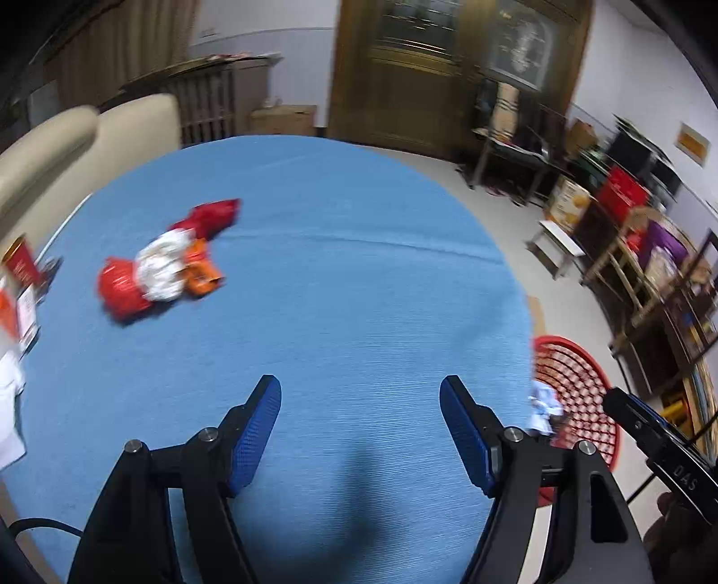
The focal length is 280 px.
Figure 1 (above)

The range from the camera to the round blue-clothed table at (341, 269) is 10.9 inches.
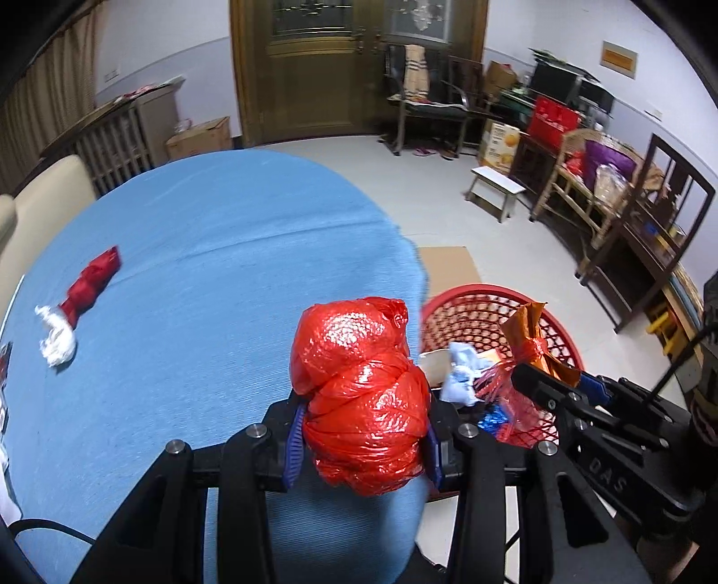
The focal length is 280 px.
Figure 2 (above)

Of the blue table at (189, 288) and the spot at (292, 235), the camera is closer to the blue table at (189, 288).
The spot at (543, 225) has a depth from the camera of 57.4 inches.
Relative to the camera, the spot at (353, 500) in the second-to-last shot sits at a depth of 5.8 inches.
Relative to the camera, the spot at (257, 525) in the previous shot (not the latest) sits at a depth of 5.0 inches.
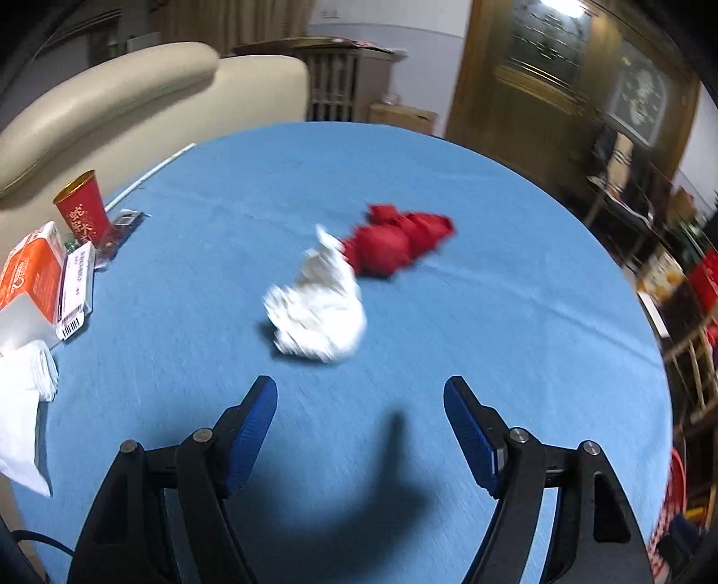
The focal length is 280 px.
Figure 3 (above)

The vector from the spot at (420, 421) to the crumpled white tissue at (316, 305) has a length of 3.6 inches.
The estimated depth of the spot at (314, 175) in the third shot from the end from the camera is 16.2 inches.
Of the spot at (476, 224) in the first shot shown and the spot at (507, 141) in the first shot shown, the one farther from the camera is the spot at (507, 141) in the first shot shown.
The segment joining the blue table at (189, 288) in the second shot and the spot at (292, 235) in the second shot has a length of 5.0 inches.
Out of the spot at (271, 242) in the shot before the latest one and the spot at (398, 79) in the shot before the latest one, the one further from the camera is the spot at (398, 79) in the shot before the latest one.
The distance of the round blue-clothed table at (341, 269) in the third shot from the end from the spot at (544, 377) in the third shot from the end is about 14.0 inches.
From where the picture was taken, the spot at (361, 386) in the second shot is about 3.1 inches away.
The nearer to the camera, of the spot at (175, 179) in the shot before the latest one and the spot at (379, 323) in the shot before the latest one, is the spot at (379, 323) in the shot before the latest one.
